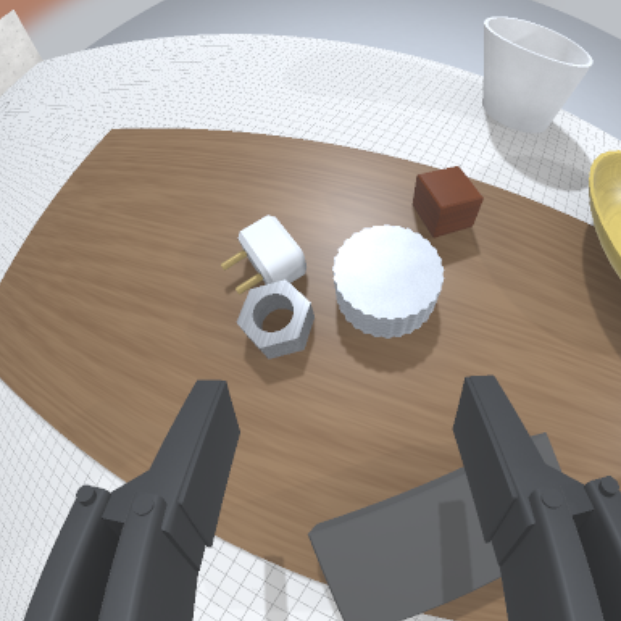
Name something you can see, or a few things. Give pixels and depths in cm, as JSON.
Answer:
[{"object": "cup", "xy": [526, 75], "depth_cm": 18.8}, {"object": "charger", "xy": [268, 254], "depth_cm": 18.0}, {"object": "block", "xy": [408, 552], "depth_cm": 10.8}, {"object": "cap", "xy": [387, 279], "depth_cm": 16.4}, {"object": "cube", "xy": [445, 200], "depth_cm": 17.5}, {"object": "nut", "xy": [270, 304], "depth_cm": 18.4}]

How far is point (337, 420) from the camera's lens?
0.162 meters

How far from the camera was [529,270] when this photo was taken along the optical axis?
7.17 inches

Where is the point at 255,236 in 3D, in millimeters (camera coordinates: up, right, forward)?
(39, -29, 186)

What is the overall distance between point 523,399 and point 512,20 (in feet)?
0.993

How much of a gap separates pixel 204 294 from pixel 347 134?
6.26 inches

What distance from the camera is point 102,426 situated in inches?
6.97

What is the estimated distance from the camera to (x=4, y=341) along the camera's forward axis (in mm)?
218

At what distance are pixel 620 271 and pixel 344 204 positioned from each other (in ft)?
0.555

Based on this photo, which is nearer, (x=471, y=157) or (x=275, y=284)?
(x=275, y=284)

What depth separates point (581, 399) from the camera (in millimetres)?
146

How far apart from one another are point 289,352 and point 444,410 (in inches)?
3.17

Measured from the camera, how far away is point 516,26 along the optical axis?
20.6 cm

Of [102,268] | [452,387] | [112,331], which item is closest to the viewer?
[452,387]

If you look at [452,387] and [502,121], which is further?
[502,121]

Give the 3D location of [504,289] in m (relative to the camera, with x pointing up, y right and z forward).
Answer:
(0.013, 0.106, 0.179)

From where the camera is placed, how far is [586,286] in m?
0.173

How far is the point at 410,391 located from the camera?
0.163 m
